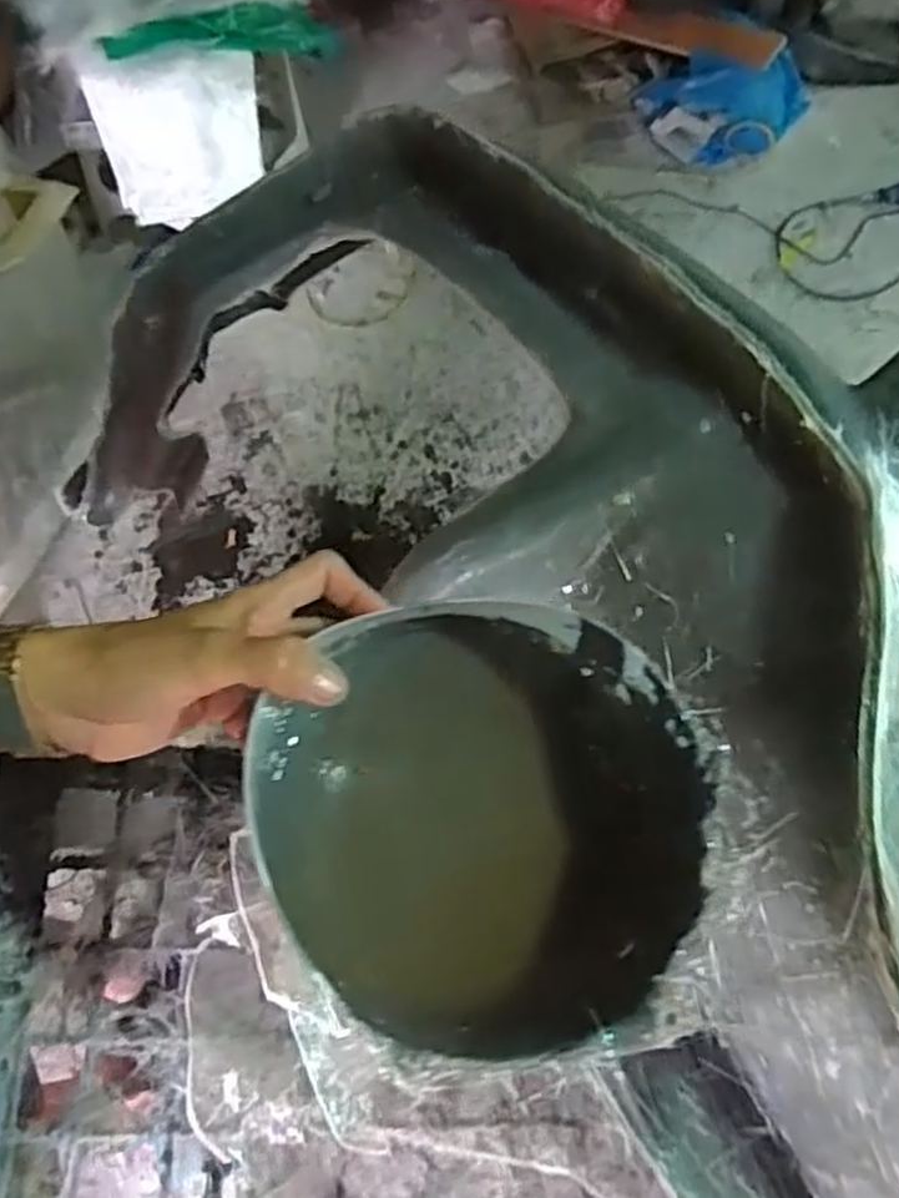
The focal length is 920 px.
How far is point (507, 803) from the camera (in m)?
0.334
